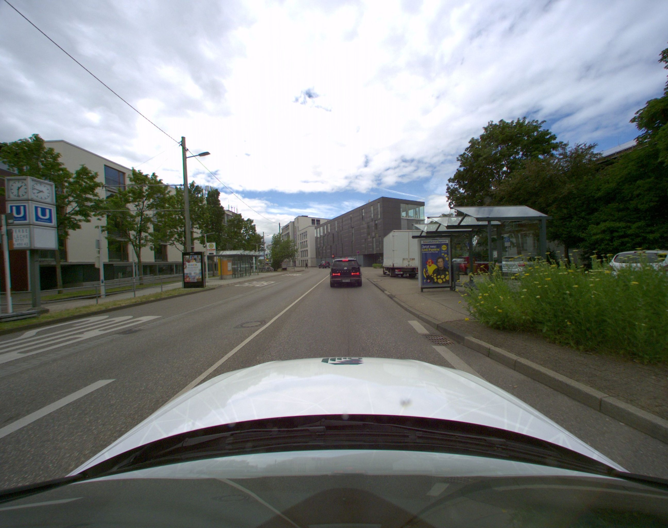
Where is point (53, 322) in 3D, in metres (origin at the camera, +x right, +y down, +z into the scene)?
(-8.42, 1.75, 7.37)

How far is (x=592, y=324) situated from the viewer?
12.0 feet

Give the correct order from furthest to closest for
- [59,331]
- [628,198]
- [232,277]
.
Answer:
1. [232,277]
2. [628,198]
3. [59,331]

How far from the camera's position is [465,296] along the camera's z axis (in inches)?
213

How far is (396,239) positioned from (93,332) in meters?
15.8

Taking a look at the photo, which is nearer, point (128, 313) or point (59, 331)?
point (59, 331)

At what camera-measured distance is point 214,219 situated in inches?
1373

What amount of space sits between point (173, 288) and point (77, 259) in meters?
15.7

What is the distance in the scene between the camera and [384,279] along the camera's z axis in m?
18.2

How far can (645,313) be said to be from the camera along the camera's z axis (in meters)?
3.25

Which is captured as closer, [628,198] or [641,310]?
[641,310]

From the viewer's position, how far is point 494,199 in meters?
18.0

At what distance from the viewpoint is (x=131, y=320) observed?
7830 mm

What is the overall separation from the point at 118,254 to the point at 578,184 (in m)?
41.7

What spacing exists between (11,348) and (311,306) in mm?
6890

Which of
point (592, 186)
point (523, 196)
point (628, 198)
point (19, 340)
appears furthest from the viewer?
point (523, 196)

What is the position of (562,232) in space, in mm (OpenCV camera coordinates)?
(12943, -1701, 14424)

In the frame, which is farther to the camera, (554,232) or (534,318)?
(554,232)

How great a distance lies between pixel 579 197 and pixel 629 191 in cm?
233

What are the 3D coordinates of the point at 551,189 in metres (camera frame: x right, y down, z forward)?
(13.23, -4.48, 15.50)

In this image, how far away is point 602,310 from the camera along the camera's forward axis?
3505 mm

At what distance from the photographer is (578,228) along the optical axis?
13.8 metres

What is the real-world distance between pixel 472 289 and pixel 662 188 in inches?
503
